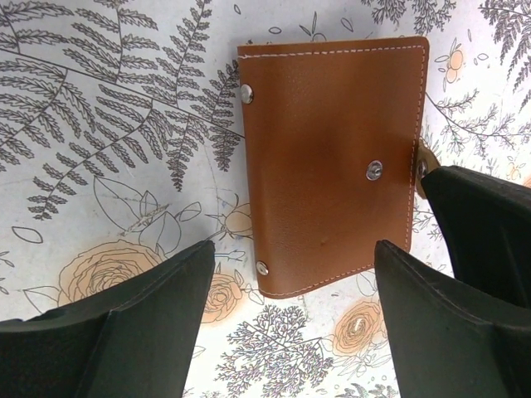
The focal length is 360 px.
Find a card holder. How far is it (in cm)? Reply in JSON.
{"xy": [331, 93], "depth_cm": 13.3}
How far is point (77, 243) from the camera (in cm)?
12.4
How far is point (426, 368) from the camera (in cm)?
9.1
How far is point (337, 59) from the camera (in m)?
0.129
